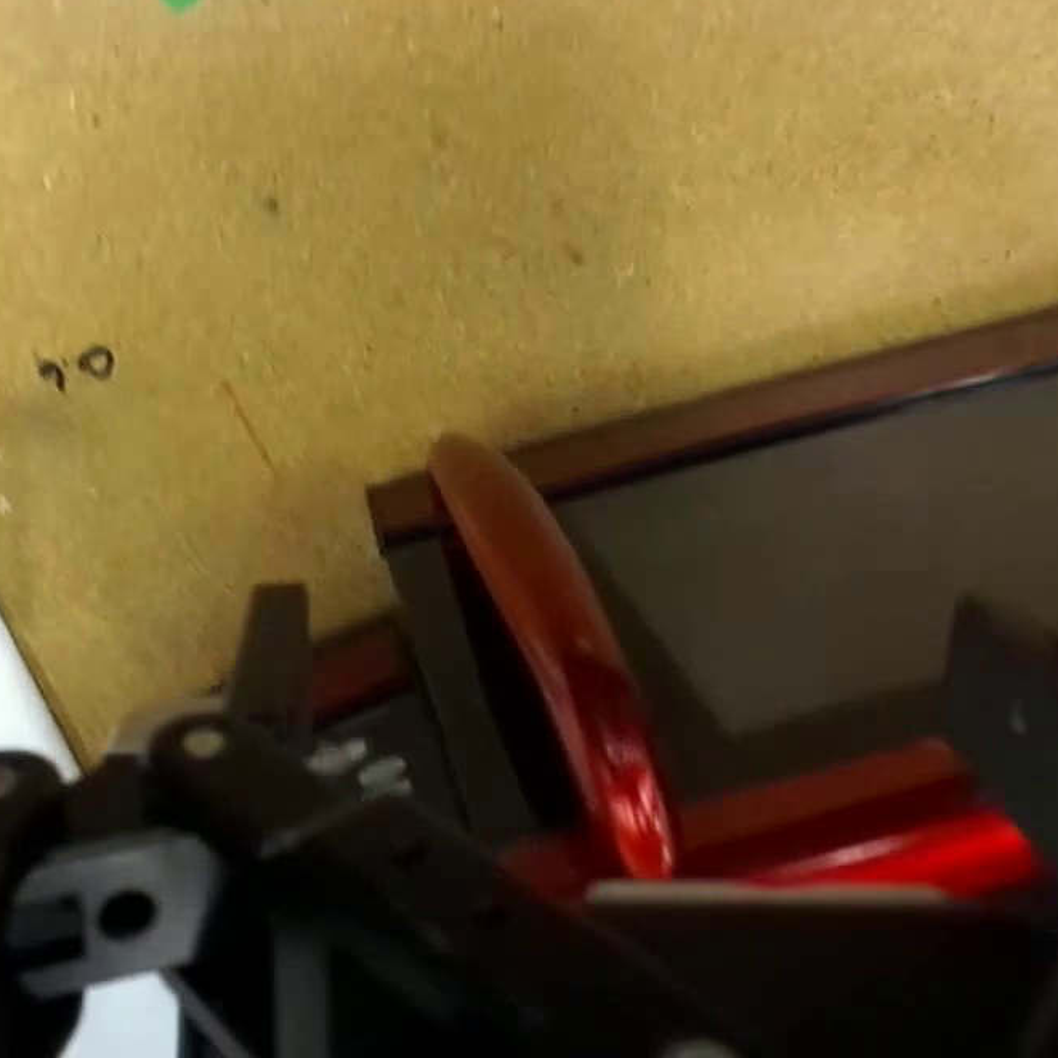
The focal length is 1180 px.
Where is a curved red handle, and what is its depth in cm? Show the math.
Location: (533, 574)
Edge pixels: (529, 668), (611, 630)
Span in pixels = sqrt((611 - 529)^2 + (668 - 630)^2) = 90 px
Real span ≈ 2.3 cm
Distance = focal length * real span / span in pixels = 1180 * 2.3 / 90 = 30.2 cm
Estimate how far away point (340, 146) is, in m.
0.452
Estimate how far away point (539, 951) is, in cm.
8.1
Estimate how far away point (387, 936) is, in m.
0.084
